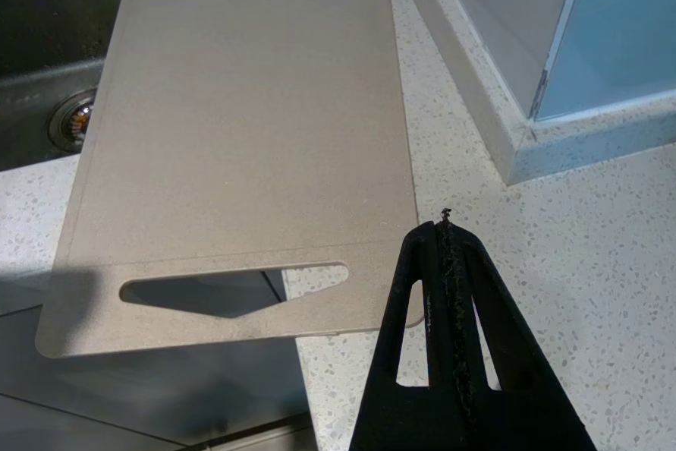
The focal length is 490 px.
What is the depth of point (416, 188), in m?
0.352
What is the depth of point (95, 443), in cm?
76.5
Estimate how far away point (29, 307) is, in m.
0.352
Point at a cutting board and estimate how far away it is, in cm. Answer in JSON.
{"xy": [245, 175], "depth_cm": 35.7}
